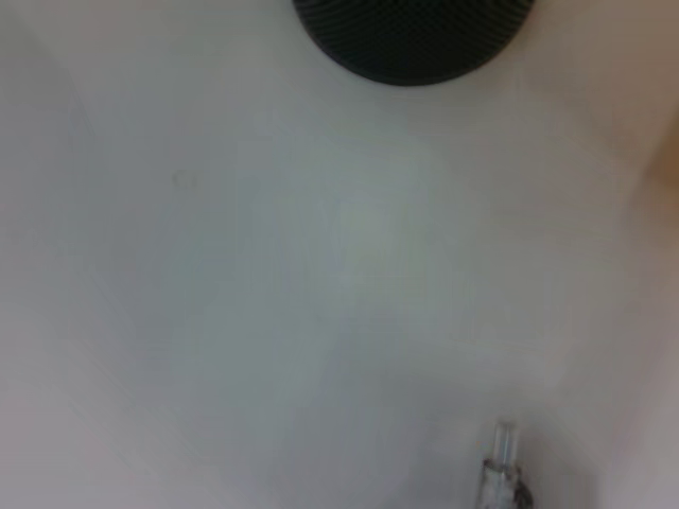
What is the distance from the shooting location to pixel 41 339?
0.202m

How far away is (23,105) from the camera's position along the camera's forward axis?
0.210 meters

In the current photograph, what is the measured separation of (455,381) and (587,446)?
4.2 cm

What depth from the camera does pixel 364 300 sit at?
0.652ft

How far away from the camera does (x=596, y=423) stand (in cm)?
19.2

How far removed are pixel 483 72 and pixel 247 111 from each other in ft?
0.249

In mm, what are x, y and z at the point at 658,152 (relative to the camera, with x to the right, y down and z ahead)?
(96, -32, 199)

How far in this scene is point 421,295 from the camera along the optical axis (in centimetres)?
19.8

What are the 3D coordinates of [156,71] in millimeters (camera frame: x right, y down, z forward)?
(-61, -60, 210)

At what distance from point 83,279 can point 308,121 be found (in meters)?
0.087

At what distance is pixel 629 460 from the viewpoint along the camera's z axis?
0.625ft

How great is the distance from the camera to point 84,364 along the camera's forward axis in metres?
0.201

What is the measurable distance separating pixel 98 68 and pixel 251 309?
9.3 cm

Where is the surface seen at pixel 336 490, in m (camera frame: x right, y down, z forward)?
(-0.003, 0.070, 0.193)

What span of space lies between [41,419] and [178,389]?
1.70 inches

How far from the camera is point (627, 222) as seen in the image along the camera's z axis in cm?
19.8

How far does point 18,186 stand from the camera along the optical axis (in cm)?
20.8

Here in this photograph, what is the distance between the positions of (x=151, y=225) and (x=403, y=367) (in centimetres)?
9.1
